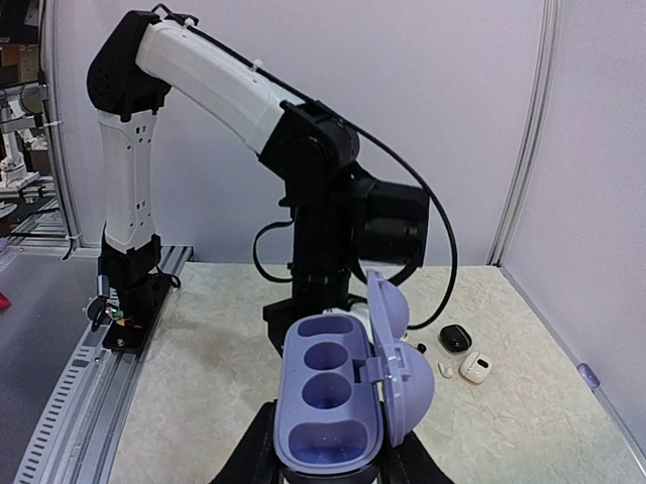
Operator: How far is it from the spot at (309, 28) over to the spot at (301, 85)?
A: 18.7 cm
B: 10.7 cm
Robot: B
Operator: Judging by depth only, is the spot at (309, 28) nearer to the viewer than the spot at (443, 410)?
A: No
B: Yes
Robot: A
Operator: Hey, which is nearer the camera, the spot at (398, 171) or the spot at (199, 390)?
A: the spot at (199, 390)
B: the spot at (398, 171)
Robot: A
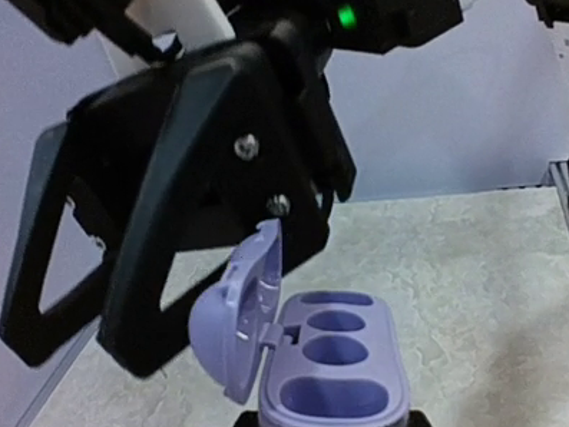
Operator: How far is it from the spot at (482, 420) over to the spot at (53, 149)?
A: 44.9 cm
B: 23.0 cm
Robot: A
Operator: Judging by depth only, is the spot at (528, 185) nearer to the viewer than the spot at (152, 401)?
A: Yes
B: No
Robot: B
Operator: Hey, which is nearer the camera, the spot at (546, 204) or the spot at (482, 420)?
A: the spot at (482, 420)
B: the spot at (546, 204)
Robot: A
